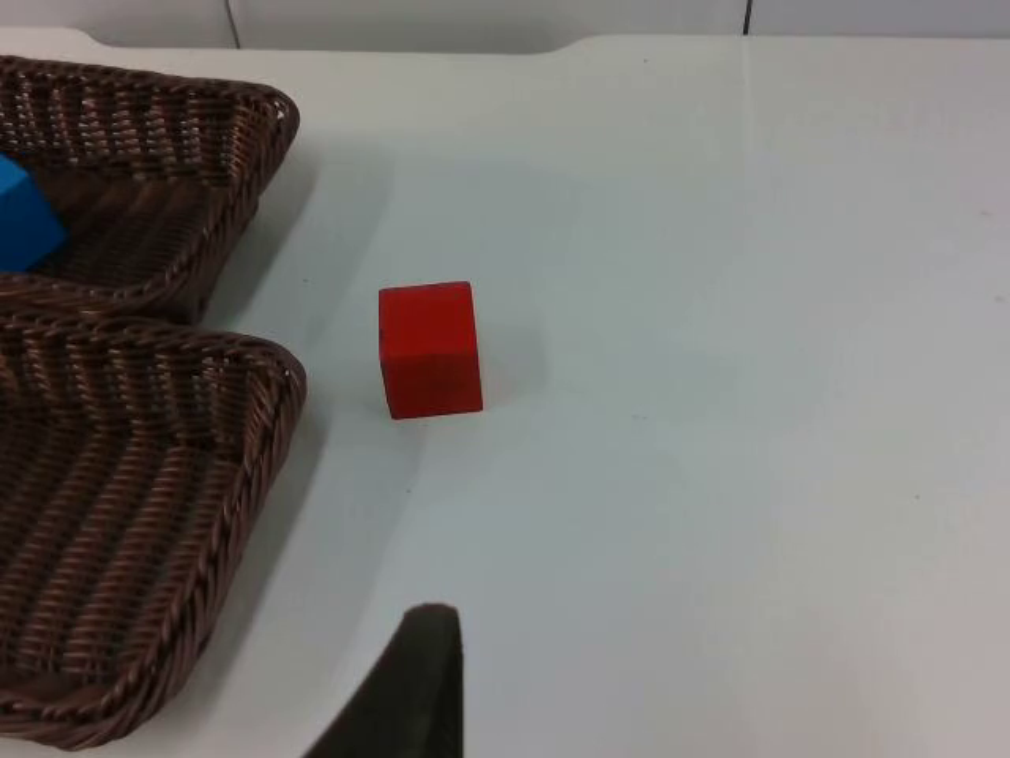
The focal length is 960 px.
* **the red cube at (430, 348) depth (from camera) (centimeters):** 46.4
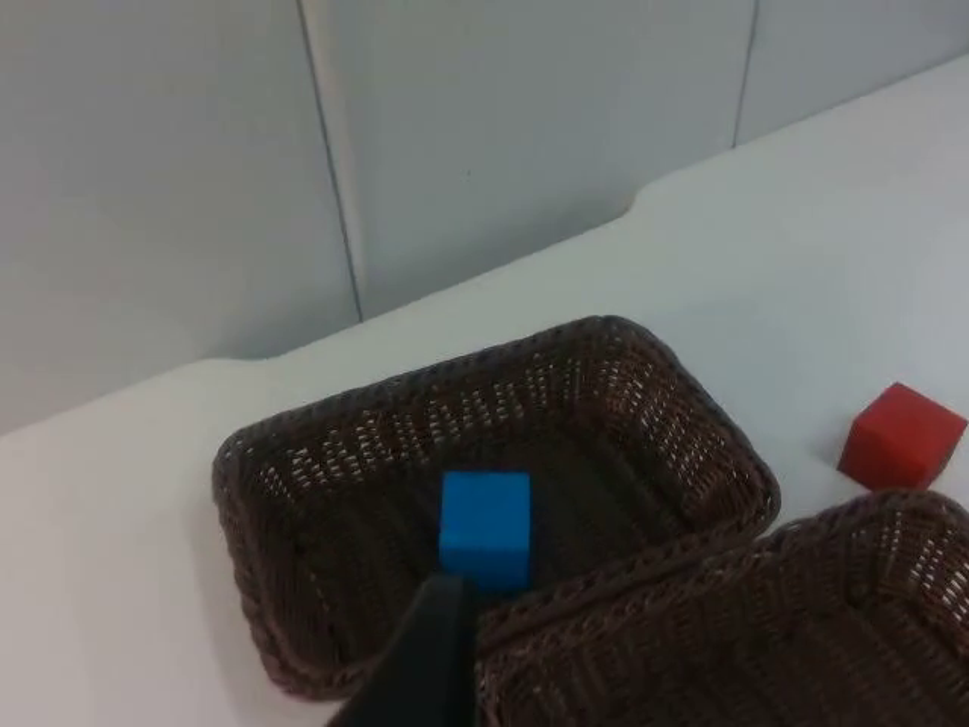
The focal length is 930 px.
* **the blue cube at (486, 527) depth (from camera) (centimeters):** 50.6
